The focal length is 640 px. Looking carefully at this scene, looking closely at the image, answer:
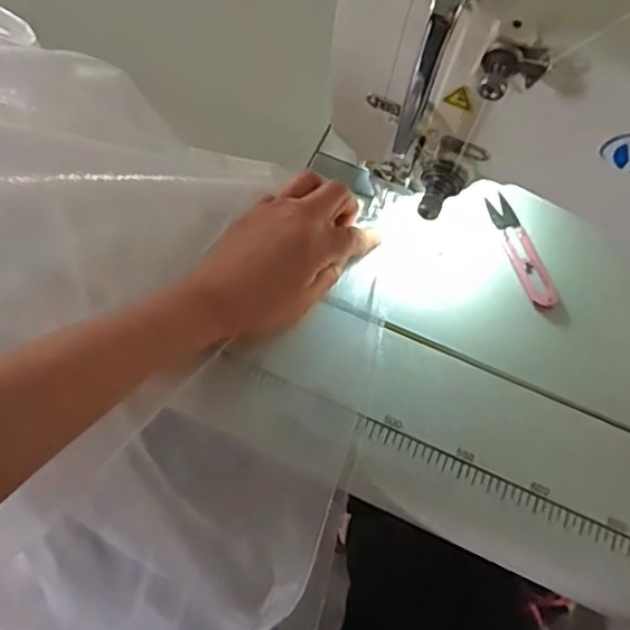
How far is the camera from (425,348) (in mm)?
454

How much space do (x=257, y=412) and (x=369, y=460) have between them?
80mm

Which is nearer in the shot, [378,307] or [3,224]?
[3,224]

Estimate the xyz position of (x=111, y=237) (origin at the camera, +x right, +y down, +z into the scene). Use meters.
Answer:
(-0.146, -0.055, 0.451)

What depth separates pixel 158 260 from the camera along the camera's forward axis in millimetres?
464

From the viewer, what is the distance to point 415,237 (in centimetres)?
48.7

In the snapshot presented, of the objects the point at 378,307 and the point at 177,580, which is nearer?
the point at 177,580

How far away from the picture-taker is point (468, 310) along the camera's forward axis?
47.0 cm

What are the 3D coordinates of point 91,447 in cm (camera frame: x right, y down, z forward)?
(-14.0, 8.2, 40.0)

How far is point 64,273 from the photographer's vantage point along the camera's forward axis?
43.3cm

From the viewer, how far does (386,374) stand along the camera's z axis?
1.459 feet

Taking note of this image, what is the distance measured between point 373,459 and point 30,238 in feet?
0.885

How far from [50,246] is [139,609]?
0.802 feet

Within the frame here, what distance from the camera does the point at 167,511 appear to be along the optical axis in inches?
16.30

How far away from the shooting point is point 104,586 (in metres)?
0.414

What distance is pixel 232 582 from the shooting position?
413 mm

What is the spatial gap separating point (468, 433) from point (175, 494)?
0.196m

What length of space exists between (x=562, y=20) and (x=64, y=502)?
0.379m

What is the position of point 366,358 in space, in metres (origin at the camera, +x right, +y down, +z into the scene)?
(0.035, 0.030, 0.447)

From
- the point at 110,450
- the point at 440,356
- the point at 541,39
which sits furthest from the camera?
the point at 440,356

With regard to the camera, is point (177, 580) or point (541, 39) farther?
point (177, 580)

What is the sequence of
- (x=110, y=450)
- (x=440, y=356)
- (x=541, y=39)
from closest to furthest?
1. (x=541, y=39)
2. (x=110, y=450)
3. (x=440, y=356)

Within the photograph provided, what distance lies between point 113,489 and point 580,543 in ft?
0.971
